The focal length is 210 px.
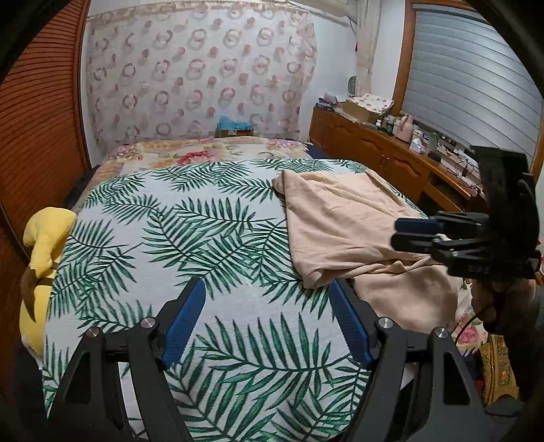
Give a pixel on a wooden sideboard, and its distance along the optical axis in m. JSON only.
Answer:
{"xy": [381, 160], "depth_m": 1.400}

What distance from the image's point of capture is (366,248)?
246mm

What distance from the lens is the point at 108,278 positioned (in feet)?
0.599

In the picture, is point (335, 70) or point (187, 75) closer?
point (187, 75)

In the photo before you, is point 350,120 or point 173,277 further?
point 350,120

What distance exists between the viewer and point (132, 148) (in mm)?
1070

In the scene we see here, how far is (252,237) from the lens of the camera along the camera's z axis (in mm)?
266

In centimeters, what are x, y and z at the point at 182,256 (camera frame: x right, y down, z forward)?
(-9.7, 3.2, 22.7)

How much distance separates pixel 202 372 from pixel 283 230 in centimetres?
20.2

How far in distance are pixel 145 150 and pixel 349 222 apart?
1.266 metres

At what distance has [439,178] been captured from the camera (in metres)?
1.006

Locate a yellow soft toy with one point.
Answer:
(44,245)

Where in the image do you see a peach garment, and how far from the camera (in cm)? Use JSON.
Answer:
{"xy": [343, 228], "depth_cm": 29.2}

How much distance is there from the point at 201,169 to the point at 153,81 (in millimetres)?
1798

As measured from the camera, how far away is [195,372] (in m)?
0.135

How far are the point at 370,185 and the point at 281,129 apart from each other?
193.5cm

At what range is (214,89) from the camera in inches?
64.28

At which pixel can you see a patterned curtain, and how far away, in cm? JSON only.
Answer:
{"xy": [201, 75], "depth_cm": 149.2}

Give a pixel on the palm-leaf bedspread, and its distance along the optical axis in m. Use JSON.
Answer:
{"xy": [190, 238], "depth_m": 0.250}

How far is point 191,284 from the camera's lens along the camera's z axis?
106 mm

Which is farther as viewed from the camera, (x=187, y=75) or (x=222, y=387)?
(x=187, y=75)

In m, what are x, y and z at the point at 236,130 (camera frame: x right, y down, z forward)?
(-0.285, -0.916, 1.802)
